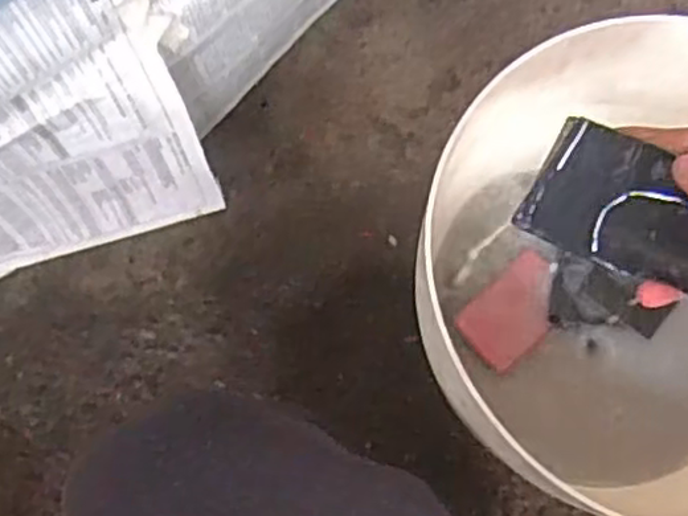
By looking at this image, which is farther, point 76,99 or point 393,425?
point 393,425

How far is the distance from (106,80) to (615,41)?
33.4 cm

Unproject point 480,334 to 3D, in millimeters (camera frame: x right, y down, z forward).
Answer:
(108, 60, 684)

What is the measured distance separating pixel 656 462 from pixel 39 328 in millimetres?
552

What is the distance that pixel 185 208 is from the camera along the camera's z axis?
667mm

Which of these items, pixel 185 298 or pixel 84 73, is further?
pixel 185 298

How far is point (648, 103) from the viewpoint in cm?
64.4

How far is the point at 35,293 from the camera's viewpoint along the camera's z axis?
0.82 m

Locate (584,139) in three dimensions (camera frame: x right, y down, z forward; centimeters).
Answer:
(12.8, -6.3, 46.3)

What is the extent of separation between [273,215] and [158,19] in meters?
0.33

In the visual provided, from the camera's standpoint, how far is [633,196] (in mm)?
458

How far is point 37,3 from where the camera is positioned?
1.449ft

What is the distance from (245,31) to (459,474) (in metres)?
0.42

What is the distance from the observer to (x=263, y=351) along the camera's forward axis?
80.5 centimetres

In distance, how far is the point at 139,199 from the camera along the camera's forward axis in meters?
0.65

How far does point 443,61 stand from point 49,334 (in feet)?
1.51

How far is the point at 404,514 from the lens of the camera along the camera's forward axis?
461 mm

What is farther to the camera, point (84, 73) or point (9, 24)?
point (84, 73)

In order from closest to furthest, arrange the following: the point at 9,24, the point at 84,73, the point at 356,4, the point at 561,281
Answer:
the point at 9,24 < the point at 84,73 < the point at 561,281 < the point at 356,4

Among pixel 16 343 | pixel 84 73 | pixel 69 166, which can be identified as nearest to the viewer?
pixel 84 73

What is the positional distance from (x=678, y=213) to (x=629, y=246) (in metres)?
0.03

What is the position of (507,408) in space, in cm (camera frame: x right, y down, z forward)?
(12.8, 11.7, 67.8)

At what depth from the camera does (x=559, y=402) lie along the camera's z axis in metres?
0.68
